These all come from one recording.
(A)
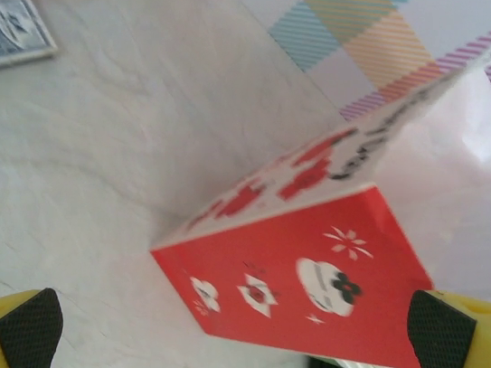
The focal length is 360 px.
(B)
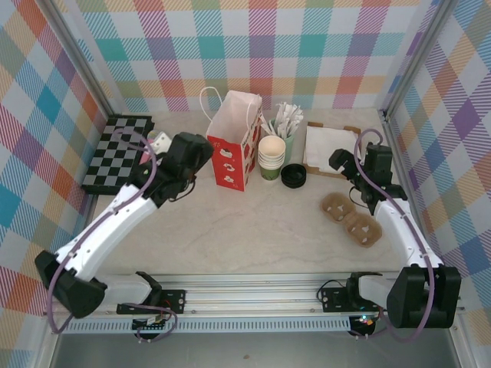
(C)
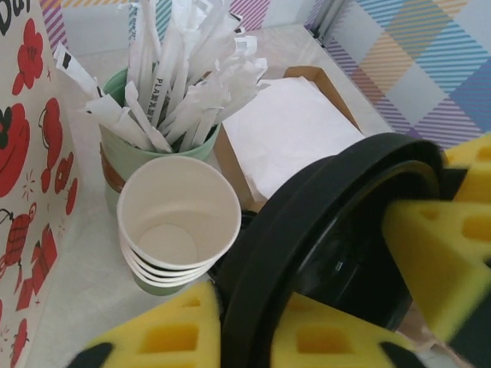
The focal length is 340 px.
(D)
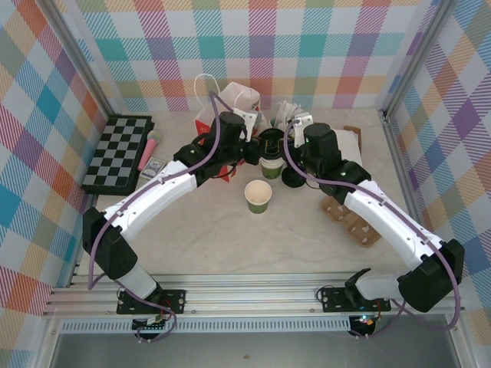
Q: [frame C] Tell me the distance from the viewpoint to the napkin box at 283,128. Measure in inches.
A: 18.7 inches
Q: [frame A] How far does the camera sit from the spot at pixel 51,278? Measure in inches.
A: 12.0 inches
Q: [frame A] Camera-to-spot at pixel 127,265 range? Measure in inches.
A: 13.6 inches
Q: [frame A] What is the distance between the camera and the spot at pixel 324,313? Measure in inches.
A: 8.8 inches
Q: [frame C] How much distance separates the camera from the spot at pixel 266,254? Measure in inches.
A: 2.7 inches
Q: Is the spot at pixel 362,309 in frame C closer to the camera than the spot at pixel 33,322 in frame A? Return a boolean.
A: false
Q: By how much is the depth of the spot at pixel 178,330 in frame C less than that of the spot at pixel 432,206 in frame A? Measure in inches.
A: 10.8 inches
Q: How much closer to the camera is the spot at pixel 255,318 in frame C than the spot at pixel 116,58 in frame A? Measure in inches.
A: 12.6 inches
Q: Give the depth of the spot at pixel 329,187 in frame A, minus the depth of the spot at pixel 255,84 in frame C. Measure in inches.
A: -2.0 inches
